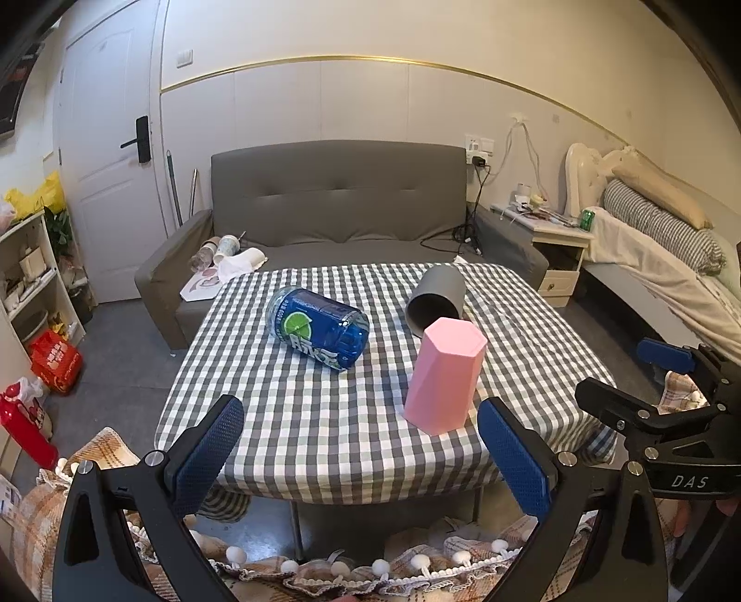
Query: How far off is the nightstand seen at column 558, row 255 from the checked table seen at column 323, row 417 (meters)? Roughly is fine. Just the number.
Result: 1.63
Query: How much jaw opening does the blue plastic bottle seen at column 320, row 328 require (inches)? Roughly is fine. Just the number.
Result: 3
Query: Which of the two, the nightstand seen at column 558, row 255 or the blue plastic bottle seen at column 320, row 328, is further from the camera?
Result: nightstand
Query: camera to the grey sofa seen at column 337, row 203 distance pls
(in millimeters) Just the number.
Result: 1159
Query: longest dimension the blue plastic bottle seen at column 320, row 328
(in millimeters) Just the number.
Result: 124
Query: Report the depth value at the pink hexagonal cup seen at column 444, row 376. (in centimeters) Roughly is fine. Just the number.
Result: 21
